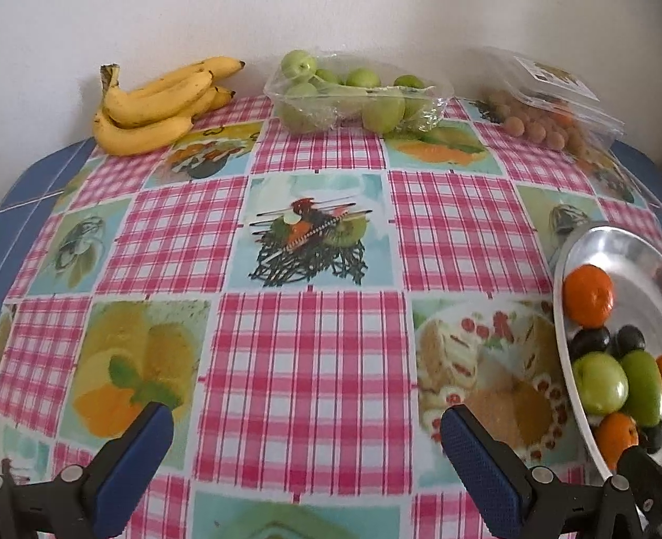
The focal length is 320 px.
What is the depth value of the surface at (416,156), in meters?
Roughly 0.290 m
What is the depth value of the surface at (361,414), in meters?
Roughly 0.165 m
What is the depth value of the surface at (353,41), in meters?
Roughly 0.353 m
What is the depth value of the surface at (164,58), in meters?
Roughly 0.346 m
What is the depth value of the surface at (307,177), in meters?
Roughly 0.277 m
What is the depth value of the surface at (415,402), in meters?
Roughly 0.167 m
